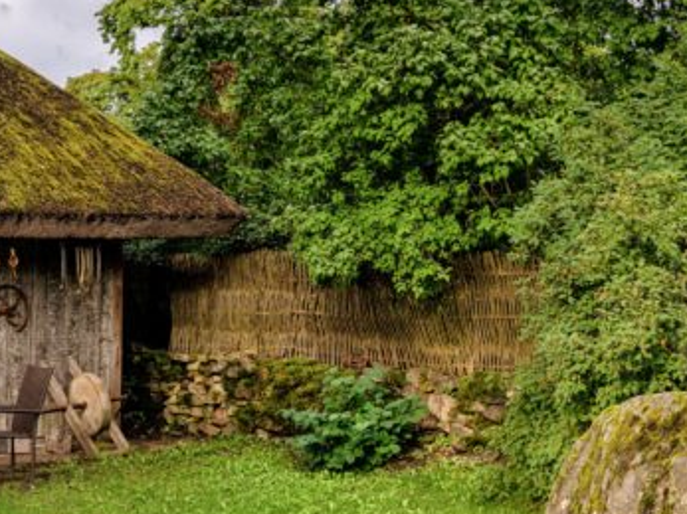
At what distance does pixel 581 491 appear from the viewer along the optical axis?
20.0 feet

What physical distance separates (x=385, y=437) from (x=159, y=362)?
447 cm

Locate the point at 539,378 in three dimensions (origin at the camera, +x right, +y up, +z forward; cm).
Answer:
(153, -95, 1027)

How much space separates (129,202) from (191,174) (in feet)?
4.66

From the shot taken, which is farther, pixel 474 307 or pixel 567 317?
pixel 474 307

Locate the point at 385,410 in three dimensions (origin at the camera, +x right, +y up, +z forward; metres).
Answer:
(0.42, -1.53, 13.20)

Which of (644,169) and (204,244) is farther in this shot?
(204,244)

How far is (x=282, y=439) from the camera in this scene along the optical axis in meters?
14.9

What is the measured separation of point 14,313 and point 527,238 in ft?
20.7

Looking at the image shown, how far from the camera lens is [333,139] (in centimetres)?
1406

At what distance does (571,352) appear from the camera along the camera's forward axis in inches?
384

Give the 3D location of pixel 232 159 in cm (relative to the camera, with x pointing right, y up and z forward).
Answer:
(-152, 135, 1825)

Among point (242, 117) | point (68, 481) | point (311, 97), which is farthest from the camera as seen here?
point (242, 117)

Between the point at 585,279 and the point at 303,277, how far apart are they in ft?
19.1

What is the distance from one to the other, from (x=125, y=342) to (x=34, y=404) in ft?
11.6

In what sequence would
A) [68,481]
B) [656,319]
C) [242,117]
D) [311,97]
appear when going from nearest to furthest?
[656,319] → [68,481] → [311,97] → [242,117]

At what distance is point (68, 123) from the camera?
15401mm

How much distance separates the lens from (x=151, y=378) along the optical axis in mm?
16482

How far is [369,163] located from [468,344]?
7.12ft

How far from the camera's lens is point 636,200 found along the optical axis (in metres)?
9.93

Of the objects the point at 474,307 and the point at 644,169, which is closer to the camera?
the point at 644,169

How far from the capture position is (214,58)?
1831 cm

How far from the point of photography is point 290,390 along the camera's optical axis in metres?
15.0
